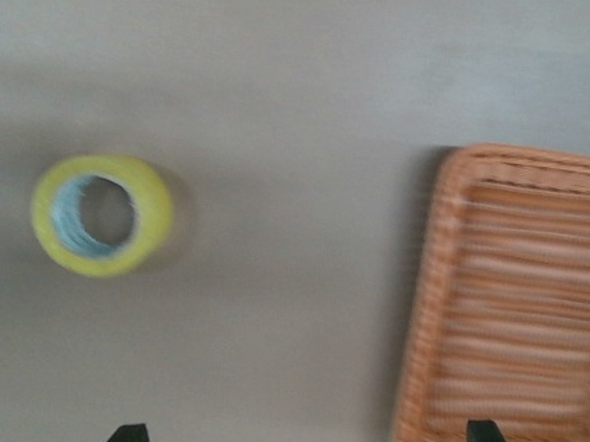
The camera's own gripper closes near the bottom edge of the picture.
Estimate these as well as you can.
**Question:** What is the fingertip distance to the tape seen at (57, 225) (centimetres)? Number only.
**Answer:** 41.0

**Question:** How far left or right should I steer the arm to line up with the brown basket seen at (561, 257) (centimetres)? Number only. Positive means left.
**Answer:** -22.9

**Question:** After going 70 centimeters forward, am I still short of the brown basket seen at (561, 257)?
**Answer:** no

